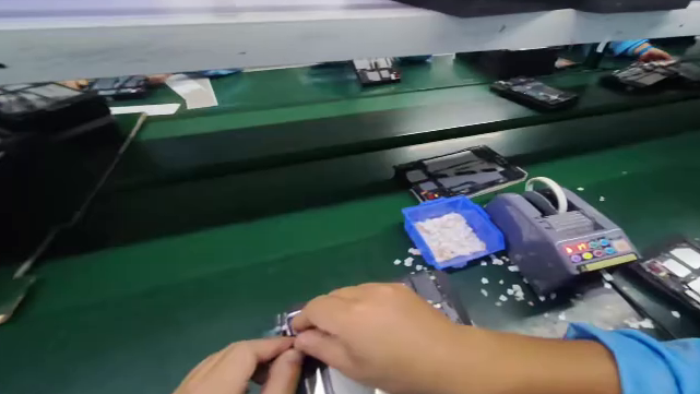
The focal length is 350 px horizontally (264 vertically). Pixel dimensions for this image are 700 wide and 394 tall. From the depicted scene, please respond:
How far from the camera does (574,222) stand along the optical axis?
462mm

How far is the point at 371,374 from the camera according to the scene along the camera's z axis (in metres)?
0.250

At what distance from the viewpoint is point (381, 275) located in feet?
1.866

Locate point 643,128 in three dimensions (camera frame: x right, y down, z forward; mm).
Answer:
(869, -258, 876)

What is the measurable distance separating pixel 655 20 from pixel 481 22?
0.821ft

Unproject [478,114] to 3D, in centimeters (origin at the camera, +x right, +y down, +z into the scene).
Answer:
(36.9, -30.7, 91.9)

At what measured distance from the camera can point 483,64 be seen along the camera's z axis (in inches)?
48.24

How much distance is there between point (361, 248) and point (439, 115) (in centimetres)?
57.4

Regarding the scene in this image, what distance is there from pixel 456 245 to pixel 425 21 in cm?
45.4

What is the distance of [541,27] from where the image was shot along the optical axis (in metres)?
0.319

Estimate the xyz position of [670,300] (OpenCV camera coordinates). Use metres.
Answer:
(0.476, 0.206, 0.483)

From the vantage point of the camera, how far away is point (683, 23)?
34.4 cm

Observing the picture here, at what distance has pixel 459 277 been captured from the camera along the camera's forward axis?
0.553 m

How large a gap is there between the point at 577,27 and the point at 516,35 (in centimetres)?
7.8

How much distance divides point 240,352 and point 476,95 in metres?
1.032

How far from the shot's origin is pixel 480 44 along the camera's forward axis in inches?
13.00

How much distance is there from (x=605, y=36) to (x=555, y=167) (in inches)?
18.35

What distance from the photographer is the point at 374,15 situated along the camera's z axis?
0.923ft
